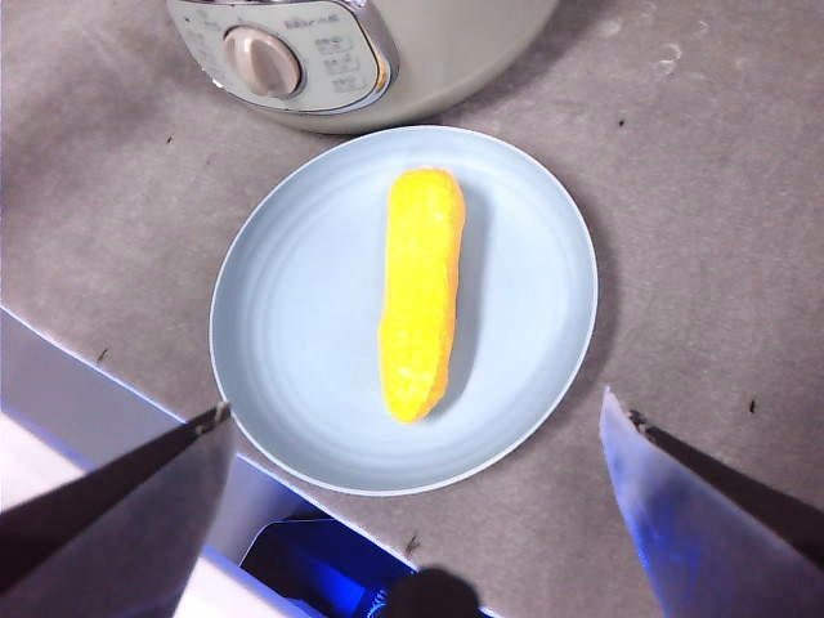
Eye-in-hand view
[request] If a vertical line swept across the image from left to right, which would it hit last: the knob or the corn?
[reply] the corn
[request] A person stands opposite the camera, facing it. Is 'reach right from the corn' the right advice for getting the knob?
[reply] yes
